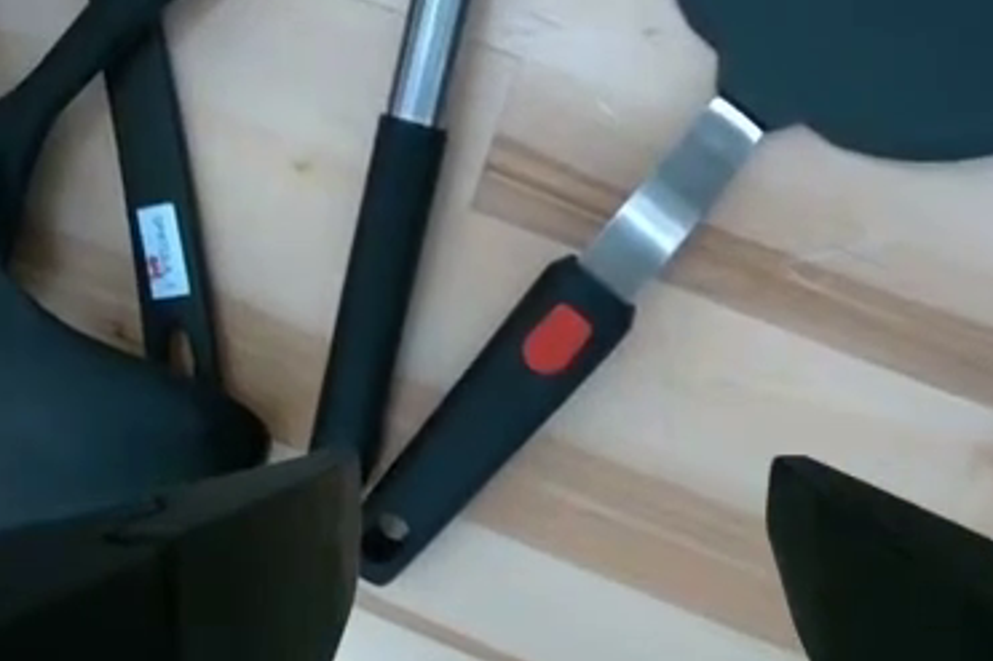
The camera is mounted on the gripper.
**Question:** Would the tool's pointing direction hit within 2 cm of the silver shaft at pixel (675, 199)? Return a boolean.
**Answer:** False

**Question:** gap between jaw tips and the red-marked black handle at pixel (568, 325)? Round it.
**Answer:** My estimate: 5 in.

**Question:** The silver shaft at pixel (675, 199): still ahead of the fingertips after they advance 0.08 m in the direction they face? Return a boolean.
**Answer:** True

